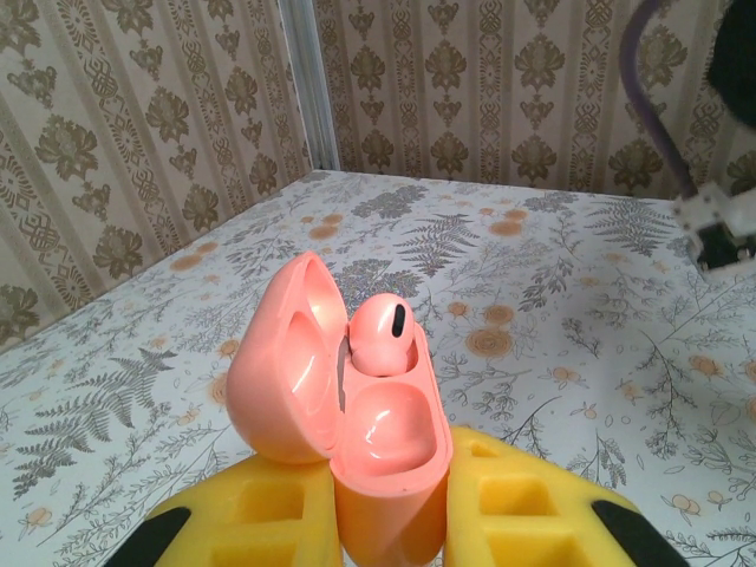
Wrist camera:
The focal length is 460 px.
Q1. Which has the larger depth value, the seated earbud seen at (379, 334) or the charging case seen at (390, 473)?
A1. seated earbud

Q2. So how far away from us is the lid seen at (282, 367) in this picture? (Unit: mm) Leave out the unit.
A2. 68

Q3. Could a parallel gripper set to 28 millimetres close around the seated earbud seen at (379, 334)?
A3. Yes

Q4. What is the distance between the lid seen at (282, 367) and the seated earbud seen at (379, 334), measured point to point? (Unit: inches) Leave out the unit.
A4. 1.4

